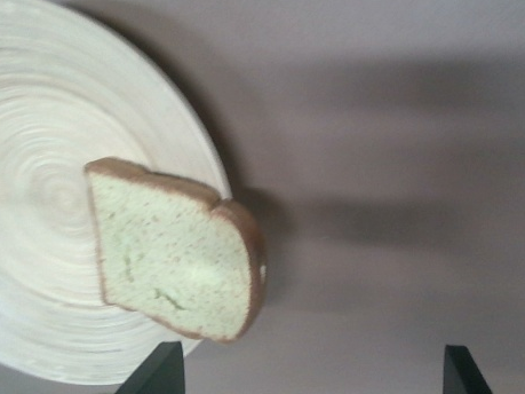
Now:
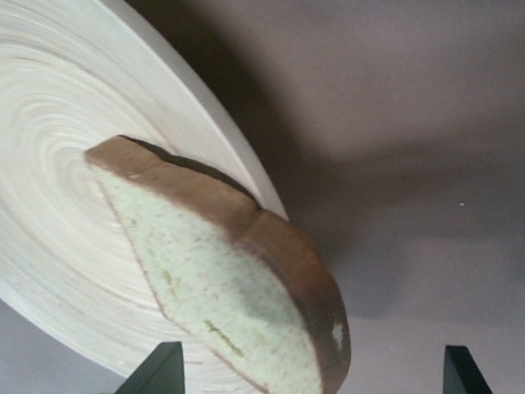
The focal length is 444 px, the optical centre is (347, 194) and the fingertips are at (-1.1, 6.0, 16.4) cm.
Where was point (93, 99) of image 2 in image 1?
[97, 131]
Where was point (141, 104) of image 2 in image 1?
[141, 135]
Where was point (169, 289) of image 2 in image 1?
[125, 269]
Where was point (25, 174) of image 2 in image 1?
out of view
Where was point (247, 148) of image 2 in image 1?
[222, 167]
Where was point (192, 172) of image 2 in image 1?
[173, 178]
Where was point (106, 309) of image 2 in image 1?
[29, 310]
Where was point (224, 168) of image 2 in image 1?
[198, 178]
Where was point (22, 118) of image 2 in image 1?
[17, 139]
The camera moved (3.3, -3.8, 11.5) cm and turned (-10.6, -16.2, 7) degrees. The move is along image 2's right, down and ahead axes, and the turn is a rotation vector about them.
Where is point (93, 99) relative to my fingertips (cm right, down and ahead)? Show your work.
Same point in image 1: (97, 131)
Lens distortion: small
Corrected for the turn = (97, 131) rotated by (10.6, 16.2, -7) degrees = (227, 78)
Disparity in x = 227 - 93 = 134 px
Pixels from centre = 227 - 347 = -120 px
Depth = (focal length * move right - pixels from centre * move ahead) / disparity = (444 * 3.3 - (-120) * 11.5) / 134 = (1465.2 - (-1380)) / 134 = 2845.2 / 134 = 21.2 cm
Right of the camera = (x - centre x) * depth / focal length = (93 - 347) * 21.2 / 444 = -12.1 cm
Down from the camera = (y - centre y) * depth / focal length = (99 - 194) * 21.2 / 444 = -4.5 cm
Offset = (right, down, depth) - fingertips = (-12.1, -4.5, 21.2) - (-1.1, 6.0, 16.4) = (-11.0, -10.5, 4.8) cm
Between the fingers? no
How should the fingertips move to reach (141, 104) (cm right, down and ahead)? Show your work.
Same point in image 1: (141, 135)
Lens distortion: small
Corrected for the turn = (141, 135) rotated by (10.6, 16.2, -7) degrees = (265, 74)
Disparity in x = 265 - 141 = 124 px
Pixels from centre = 265 - 347 = -82 px
Depth = (focal length * move right - pixels from centre * move ahead) / disparity = (444 * 3.3 - (-82) * 11.5) / 124 = (1465.2 - (-943)) / 124 = 2408.2 / 124 = 19.4 cm
Right of the camera = (x - centre x) * depth / focal length = (141 - 347) * 19.4 / 444 = -9.0 cm
Down from the camera = (y - centre y) * depth / focal length = (104 - 194) * 19.4 / 444 = -3.9 cm
Offset = (right, down, depth) - fingertips = (-9.0, -3.9, 19.4) - (-1.1, 6.0, 16.4) = (-7.9, -9.9, 3.0) cm
Between the fingers? no
